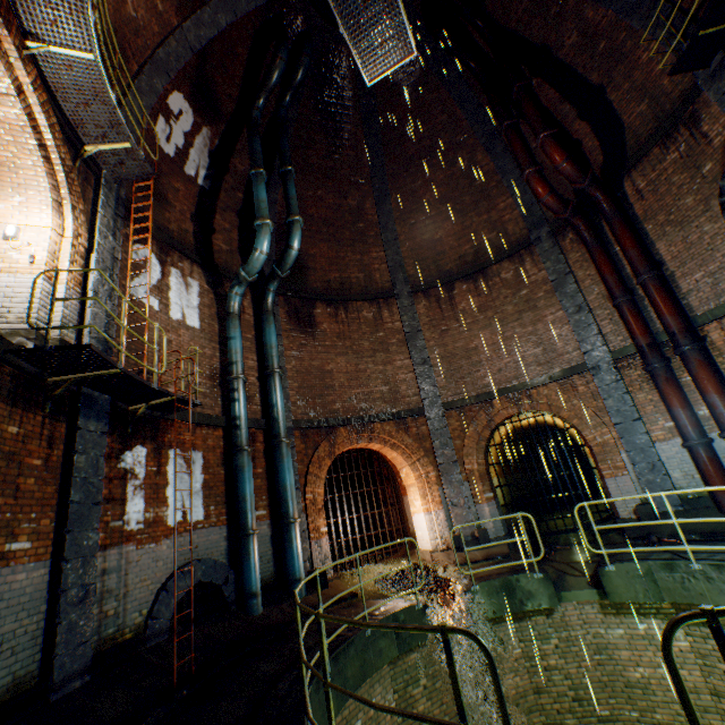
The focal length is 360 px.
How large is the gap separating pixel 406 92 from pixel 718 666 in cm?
1820

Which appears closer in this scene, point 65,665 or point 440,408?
point 65,665

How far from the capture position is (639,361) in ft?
34.2

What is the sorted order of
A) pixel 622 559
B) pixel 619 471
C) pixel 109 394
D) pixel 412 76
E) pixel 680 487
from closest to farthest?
1. pixel 109 394
2. pixel 622 559
3. pixel 680 487
4. pixel 619 471
5. pixel 412 76

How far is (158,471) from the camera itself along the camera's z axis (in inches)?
303

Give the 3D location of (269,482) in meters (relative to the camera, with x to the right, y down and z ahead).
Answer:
(-2.63, 3.36, 10.20)

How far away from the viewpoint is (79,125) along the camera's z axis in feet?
23.2

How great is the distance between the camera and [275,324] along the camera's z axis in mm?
12141

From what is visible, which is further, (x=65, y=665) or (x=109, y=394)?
(x=109, y=394)

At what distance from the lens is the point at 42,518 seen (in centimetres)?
518

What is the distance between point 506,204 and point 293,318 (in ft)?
30.3

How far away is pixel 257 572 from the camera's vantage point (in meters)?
8.42

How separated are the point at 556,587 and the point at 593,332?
731cm

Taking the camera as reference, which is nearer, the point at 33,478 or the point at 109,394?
the point at 33,478

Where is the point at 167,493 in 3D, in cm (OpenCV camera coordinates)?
(-418, 280, 776)

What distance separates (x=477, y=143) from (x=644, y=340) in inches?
372

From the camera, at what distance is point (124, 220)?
28.4 ft

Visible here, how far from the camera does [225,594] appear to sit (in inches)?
316

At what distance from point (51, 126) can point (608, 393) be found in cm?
1448

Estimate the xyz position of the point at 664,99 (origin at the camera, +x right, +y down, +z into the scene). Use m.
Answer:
(7.99, -6.97, 9.59)

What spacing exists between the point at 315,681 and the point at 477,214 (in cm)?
1503

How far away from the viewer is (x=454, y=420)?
12.9 metres

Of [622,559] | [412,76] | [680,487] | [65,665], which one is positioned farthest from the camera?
[412,76]
